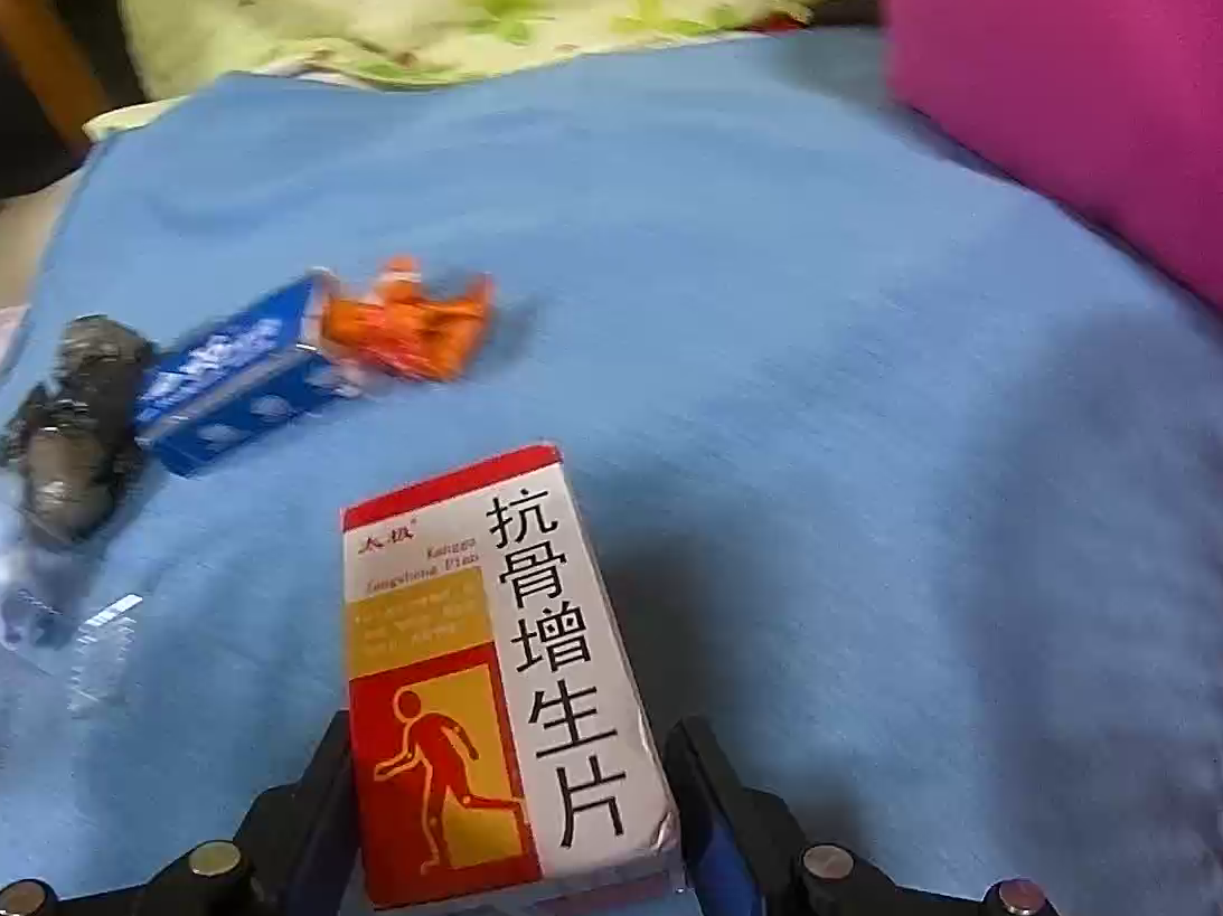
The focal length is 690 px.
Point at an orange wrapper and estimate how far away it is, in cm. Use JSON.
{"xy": [413, 322], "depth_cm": 22.2}
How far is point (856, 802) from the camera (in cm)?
12.2
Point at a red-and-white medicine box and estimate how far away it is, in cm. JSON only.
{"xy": [502, 674], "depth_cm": 10.2}
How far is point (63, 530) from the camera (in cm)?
25.8
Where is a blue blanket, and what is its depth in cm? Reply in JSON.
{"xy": [782, 339], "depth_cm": 19.5}
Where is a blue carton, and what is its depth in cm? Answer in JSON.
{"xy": [240, 389], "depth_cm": 22.3}
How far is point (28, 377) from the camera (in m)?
0.43
